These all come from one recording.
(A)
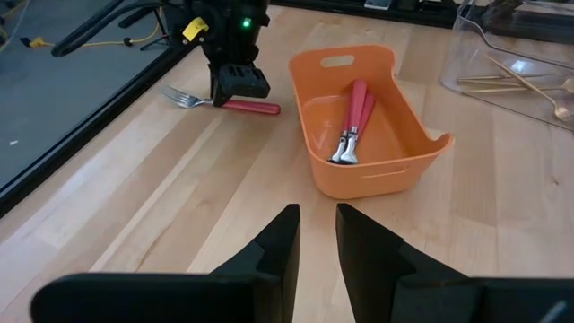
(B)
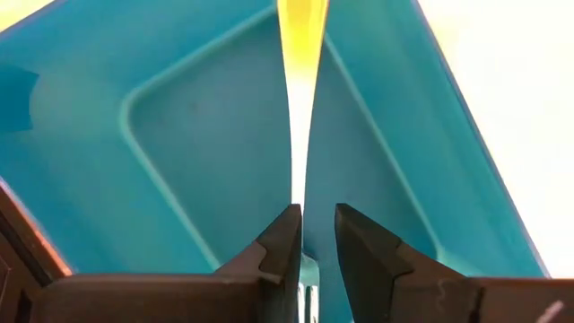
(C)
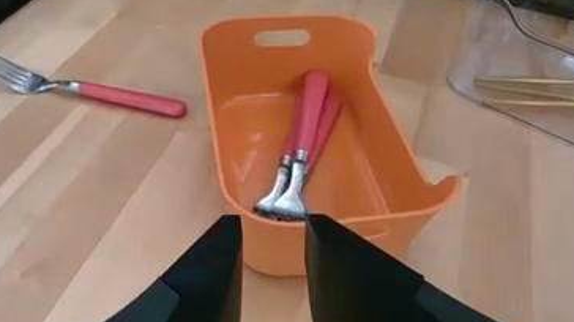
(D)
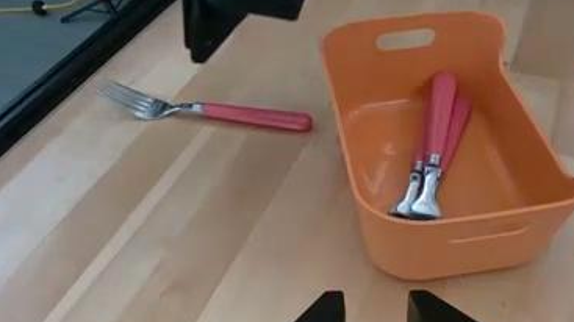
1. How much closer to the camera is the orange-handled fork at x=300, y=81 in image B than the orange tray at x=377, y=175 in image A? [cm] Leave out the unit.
19.2
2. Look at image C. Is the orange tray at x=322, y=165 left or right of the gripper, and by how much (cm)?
right by 6.8
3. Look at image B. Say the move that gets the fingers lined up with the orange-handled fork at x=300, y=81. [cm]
left by 0.6, then up by 4.8
